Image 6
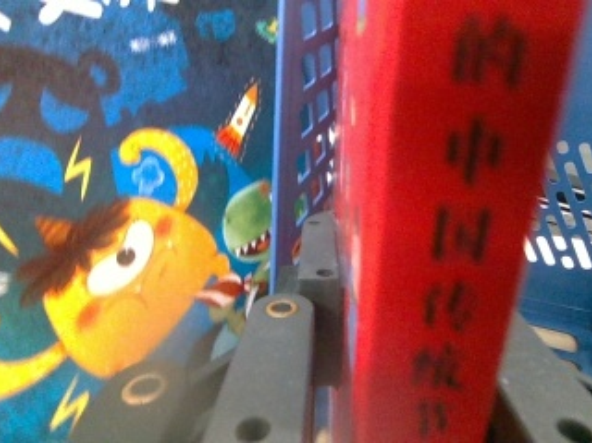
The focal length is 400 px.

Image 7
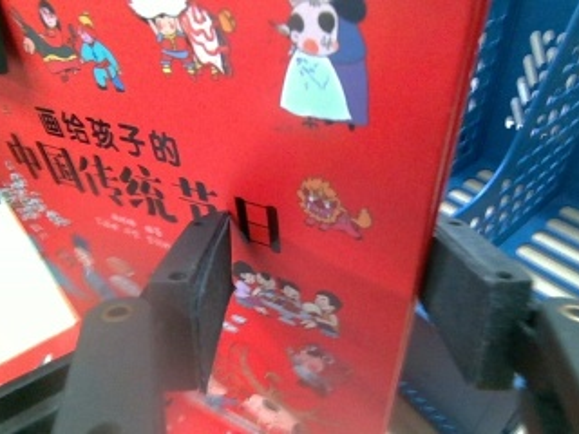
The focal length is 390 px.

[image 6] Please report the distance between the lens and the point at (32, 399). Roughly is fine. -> 6 in
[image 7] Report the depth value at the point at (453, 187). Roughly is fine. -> 15 in
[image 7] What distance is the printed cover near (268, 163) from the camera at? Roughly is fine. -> 3 in
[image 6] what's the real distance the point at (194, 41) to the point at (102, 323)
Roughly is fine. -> 5 in
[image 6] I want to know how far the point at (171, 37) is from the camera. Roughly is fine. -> 7 in
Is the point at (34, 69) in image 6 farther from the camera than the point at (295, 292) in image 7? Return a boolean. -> True
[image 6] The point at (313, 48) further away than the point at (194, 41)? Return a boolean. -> False
